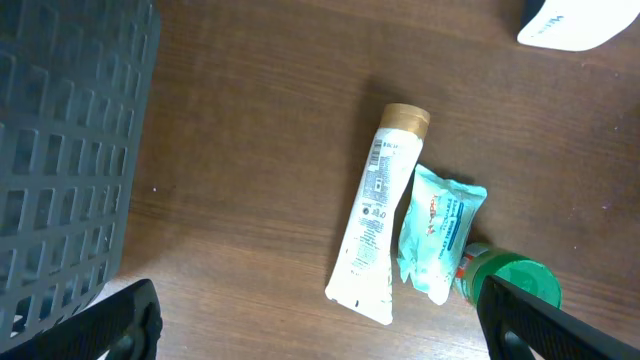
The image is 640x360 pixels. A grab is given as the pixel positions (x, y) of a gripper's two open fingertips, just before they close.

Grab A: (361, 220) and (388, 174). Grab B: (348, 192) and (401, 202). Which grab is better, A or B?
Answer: B

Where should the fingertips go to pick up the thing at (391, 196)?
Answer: [[344, 198], [398, 215]]

